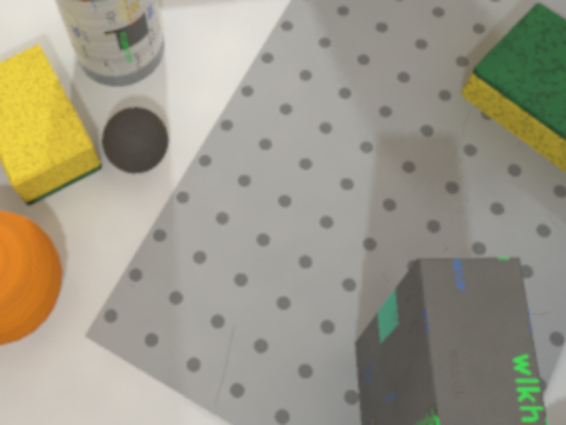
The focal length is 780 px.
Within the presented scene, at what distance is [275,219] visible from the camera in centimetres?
50.0

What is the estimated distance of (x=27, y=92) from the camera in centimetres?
48.0

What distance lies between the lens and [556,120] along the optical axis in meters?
0.491

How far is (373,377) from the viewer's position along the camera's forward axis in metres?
0.414

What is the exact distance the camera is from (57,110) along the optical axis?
477 mm

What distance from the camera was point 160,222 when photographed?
1.626 feet

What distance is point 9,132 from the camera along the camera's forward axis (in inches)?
18.51
